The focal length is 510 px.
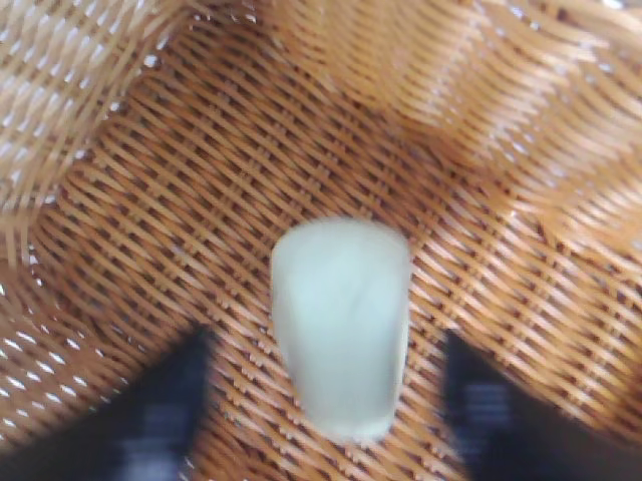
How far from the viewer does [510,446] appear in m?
0.098

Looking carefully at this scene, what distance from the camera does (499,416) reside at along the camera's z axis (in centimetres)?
10.2

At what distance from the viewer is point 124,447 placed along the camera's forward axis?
89 mm

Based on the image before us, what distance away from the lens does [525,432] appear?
0.300ft

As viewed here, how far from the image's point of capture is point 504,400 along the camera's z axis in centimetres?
10.0
